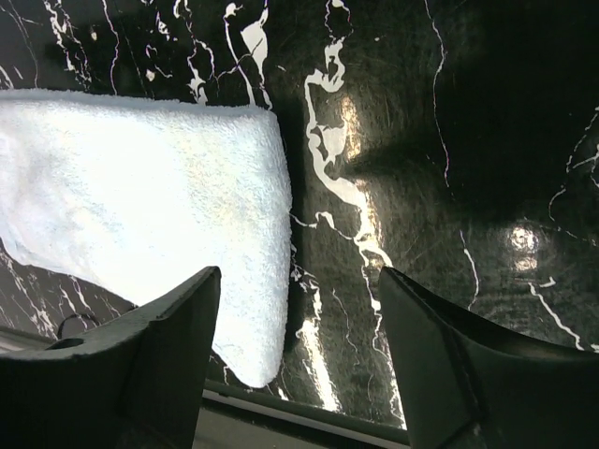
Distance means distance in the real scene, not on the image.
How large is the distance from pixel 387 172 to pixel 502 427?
130 mm

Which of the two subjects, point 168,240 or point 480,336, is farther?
point 168,240

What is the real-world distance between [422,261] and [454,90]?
83 mm

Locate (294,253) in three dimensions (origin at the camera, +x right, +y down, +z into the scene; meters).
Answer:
(-0.006, 0.016, 0.227)

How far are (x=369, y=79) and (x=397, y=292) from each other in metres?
0.097

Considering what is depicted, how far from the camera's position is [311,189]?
201mm

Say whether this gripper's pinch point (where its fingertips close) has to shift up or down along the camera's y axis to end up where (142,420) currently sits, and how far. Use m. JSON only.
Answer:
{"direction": "down", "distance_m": 0.022}

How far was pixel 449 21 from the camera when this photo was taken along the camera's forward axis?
0.140 meters

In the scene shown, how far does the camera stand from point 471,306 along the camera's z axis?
0.611 feet

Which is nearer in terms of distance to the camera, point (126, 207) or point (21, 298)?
point (126, 207)

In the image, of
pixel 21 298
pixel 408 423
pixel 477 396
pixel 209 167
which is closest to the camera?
pixel 477 396

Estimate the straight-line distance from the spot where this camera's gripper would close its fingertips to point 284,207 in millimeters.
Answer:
57

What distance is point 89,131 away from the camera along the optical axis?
237 mm

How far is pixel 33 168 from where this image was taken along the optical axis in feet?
0.960

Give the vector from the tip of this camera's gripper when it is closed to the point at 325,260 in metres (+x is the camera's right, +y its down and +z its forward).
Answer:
(0.015, 0.000, 0.069)

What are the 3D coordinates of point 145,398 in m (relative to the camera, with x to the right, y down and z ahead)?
(-0.034, 0.037, 0.079)

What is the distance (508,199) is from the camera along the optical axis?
0.515ft

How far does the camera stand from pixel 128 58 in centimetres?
22.3

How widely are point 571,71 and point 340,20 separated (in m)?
0.092

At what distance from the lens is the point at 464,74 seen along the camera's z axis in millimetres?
145

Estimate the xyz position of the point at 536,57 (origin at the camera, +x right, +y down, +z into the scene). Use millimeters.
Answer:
(85, -63, 133)

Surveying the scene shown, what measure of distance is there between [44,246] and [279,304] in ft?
0.837

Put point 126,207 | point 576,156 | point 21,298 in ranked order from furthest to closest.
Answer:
point 21,298 → point 126,207 → point 576,156

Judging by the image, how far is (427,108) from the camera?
0.157m

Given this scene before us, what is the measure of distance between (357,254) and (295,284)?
2.08 inches

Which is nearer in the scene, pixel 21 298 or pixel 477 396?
pixel 477 396

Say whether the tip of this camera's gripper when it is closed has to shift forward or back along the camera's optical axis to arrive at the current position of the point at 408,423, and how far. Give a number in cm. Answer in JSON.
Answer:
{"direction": "back", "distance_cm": 3.7}
